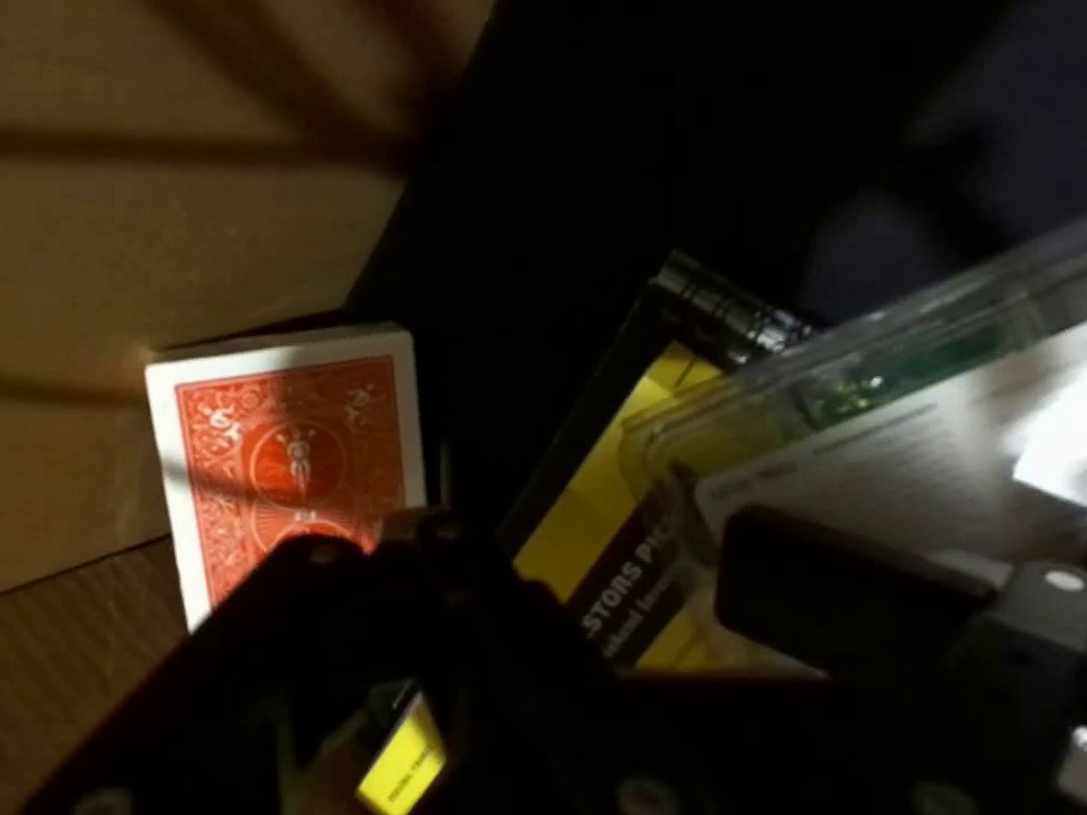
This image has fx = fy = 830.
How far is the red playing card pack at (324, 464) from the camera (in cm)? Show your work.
Physical size ~ 6.6 cm
Endpoints: (165, 492), (419, 449)
Size in the image = sqrt((419 - 165)**2 + (492 - 449)**2) = 258 px
Depth = focal length * physical size / size in the image = 830 * 6.6 / 258 = 21.2 cm
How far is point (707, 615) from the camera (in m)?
0.156
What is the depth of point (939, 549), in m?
0.136
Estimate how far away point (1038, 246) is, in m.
0.161
